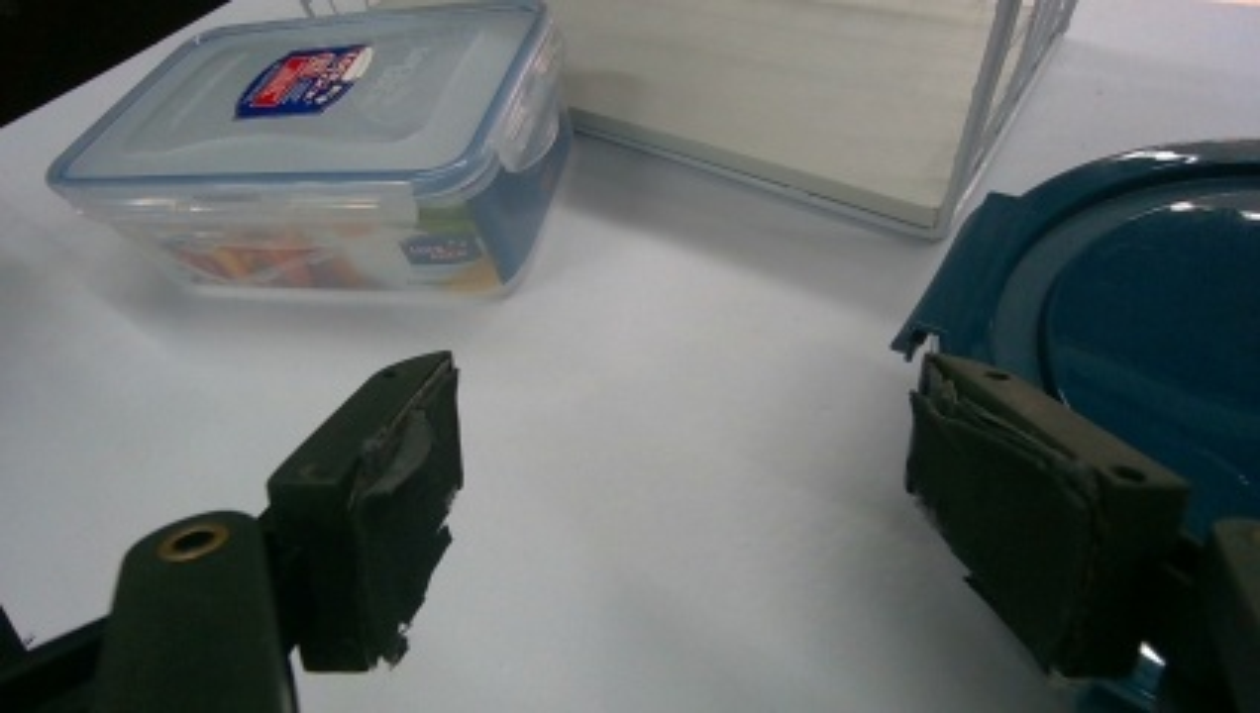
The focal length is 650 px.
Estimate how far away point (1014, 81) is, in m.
0.26
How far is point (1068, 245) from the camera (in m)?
0.15
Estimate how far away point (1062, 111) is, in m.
0.28
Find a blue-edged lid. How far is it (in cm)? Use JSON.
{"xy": [364, 96], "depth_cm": 24.6}
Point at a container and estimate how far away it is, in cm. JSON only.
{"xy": [331, 155], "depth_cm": 22.7}
